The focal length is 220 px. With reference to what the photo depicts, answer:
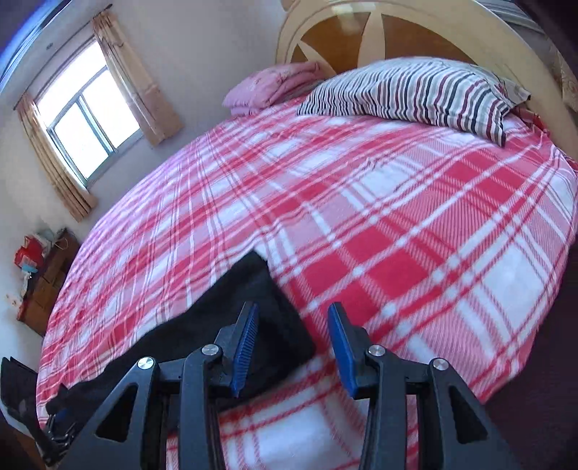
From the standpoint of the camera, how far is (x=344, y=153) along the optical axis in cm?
30.9

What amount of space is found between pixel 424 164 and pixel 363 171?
0.235 ft

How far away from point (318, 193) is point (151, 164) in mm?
2244

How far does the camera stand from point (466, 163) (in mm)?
157

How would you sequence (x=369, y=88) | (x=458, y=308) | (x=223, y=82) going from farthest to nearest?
(x=223, y=82), (x=369, y=88), (x=458, y=308)

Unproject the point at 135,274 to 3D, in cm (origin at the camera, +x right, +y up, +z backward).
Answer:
(-31.7, -5.2, -36.9)

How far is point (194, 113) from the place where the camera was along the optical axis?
66.36 inches

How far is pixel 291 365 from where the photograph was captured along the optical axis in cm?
11.8

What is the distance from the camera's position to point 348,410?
8.7 cm

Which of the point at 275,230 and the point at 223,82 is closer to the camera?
the point at 275,230

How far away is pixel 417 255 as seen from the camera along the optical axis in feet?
0.412

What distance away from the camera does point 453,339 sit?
0.267ft

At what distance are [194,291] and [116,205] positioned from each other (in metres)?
1.380

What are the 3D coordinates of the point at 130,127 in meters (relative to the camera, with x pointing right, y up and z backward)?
(-1.610, 1.214, -1.531)

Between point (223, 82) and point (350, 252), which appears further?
point (223, 82)

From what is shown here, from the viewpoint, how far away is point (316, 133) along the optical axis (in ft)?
1.444

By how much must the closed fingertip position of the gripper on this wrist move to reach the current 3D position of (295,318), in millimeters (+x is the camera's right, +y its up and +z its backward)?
(2, -8, -7)

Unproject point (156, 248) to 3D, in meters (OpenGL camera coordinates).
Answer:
(-0.278, 0.001, -0.399)

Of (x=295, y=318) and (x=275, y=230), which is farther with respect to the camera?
(x=275, y=230)

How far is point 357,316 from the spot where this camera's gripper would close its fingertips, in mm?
38

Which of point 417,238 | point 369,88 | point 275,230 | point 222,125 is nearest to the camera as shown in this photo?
point 417,238

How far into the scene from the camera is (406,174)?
0.193 metres

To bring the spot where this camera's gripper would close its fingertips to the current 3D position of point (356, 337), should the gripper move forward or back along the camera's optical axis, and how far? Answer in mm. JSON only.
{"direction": "back", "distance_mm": 42}

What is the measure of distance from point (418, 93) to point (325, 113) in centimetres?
30.7

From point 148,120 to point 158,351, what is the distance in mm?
2127

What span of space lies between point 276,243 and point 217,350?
0.148 m

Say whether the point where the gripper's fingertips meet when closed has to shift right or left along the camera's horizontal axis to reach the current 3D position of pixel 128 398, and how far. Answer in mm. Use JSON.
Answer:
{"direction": "left", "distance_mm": 56}
